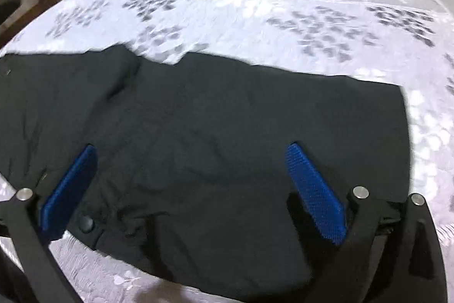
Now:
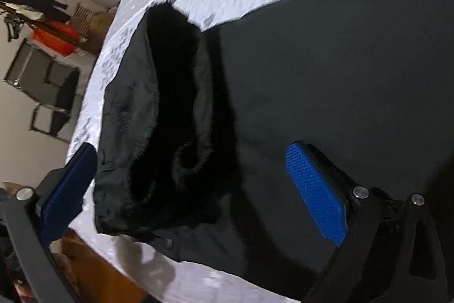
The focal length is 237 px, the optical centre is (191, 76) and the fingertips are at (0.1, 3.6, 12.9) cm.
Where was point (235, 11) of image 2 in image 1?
[231, 55]
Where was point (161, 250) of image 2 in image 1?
[75, 232]
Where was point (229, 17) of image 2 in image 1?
[223, 55]
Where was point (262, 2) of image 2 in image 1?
[260, 62]
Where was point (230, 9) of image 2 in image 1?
[226, 49]
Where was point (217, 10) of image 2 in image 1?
[213, 44]
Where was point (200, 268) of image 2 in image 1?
[114, 263]
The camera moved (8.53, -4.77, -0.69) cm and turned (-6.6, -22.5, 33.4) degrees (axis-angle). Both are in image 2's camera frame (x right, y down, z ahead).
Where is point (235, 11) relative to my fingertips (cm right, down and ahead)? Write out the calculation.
Match in image 1: (231, 55)
Lens distortion: small
With the camera's turn undone = (231, 55) rotated by (6.6, 22.5, -33.4) degrees = (304, -28)
Shift in x = 304 - 235 = 69 px
Pixels from centre = 304 - 191 = 113 px
Depth = (focal length * move right - pixels from centre * move ahead) / shift = (237 * 8.53 - 113 * (-0.69)) / 69 = (2021.61 - (-77.97)) / 69 = 2099.58 / 69 = 30.4 cm
Right of the camera ≈ 5.9 cm
Down from the camera ≈ -8.6 cm
Offset = (right, down, depth) - fingertips = (5.9, -8.6, 30.4) - (0.1, 3.6, 12.9) = (5.8, -12.2, 17.5) cm
Is that point where the fingertips would close? no
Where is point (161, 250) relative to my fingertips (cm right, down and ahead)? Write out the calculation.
Match in image 1: (75, 232)
Lens distortion: noticeable, but triangulation still works here
With the camera's turn undone = (75, 232) rotated by (6.6, 22.5, -33.4) degrees = (260, 200)
Shift in x = 260 - 161 = 99 px
Pixels from centre = 260 - 191 = 69 px
Depth = (focal length * move right - pixels from centre * move ahead) / shift = (237 * 8.53 - 69 * (-0.69)) / 99 = (2021.61 - (-47.61)) / 99 = 2069.22 / 99 = 20.9 cm
Right of the camera ≈ -3.3 cm
Down from the camera ≈ 19.3 cm
Offset = (right, down, depth) - fingertips = (-3.3, 19.3, 20.9) - (0.1, 3.6, 12.9) = (-3.4, 15.7, 8.0) cm
Is that point where the fingertips would close? no
